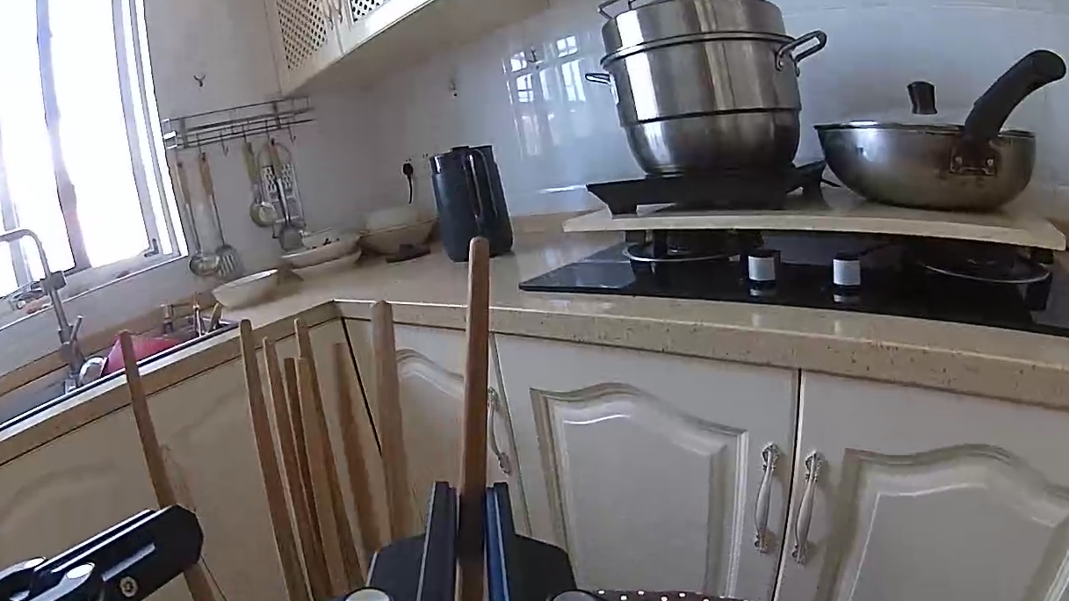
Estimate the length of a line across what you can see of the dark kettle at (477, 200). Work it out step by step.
Actual span ≈ 13.5 cm
Edge pixels: (438, 208), (503, 195)
Span in the image = √((503 - 438)² + (208 - 195)²) = 66 px
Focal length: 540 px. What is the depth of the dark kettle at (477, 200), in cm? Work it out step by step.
Depth = focal length × actual span / span in the image = 540 × 13.5 / 66 = 110.5 cm
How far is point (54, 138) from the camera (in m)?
1.05
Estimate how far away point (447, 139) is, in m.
1.47
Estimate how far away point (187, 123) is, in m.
1.24
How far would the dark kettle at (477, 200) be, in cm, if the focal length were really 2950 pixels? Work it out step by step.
Depth = focal length × actual span / span in the image = 2950 × 13.5 / 66 = 603.4 cm
